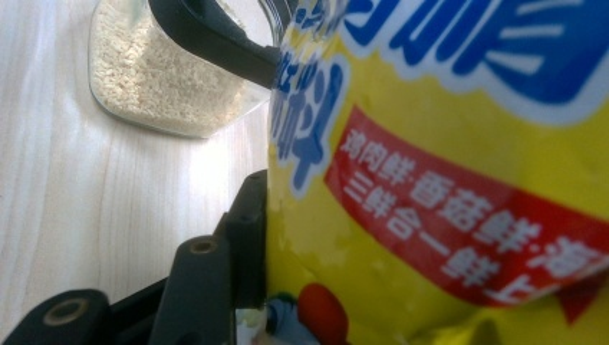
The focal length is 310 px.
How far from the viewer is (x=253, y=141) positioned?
219 millimetres

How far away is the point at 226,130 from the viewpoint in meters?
0.202

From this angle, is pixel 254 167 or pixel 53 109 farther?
pixel 254 167

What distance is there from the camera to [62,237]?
0.401 ft

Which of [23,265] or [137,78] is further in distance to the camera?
[137,78]

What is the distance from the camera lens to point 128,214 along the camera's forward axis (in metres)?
0.143

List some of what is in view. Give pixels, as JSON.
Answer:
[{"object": "bag", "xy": [458, 178]}]

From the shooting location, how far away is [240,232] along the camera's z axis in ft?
0.259

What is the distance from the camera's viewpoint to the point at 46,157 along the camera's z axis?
0.125m

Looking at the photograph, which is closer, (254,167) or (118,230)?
(118,230)

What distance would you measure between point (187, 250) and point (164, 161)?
0.342ft

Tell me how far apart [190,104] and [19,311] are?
10.4 centimetres

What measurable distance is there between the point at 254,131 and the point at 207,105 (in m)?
0.067

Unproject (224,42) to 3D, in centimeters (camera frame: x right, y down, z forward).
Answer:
(-2.7, -4.5, 10.6)

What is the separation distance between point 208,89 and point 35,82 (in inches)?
2.75

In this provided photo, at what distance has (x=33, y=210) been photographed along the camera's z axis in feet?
0.387

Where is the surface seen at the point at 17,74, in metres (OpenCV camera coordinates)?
(-0.116, -0.040, 0.126)

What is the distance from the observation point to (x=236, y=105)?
16.2 cm
